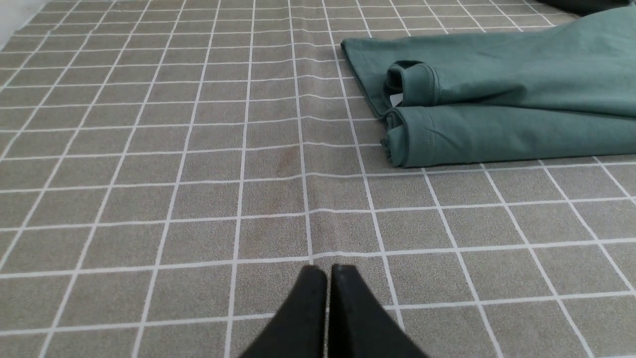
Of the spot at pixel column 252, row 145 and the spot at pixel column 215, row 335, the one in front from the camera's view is the spot at pixel column 215, row 335.
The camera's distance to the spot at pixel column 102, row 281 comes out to 271mm.
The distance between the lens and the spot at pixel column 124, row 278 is 272mm.
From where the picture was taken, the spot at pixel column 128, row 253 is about 287mm away.
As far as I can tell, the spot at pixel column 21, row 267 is 278mm from the camera.
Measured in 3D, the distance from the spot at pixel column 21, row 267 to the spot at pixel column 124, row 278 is 67mm.
